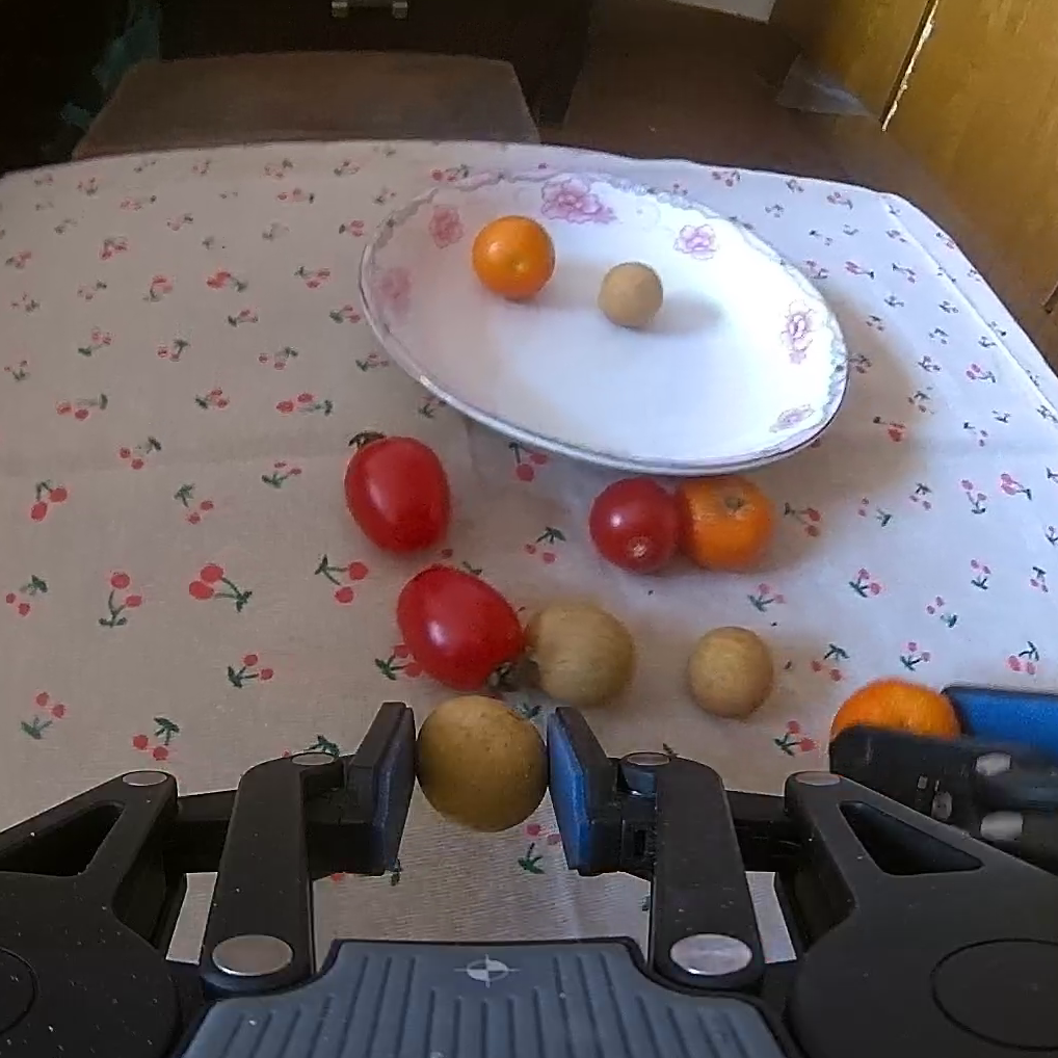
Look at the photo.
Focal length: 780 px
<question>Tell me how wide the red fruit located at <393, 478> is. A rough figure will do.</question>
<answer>0.03m</answer>
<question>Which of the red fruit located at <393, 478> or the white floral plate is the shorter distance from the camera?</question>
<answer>the red fruit</answer>
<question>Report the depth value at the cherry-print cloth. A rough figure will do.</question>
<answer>0.21m</answer>
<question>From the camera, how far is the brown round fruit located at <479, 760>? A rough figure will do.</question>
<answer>0.14m</answer>
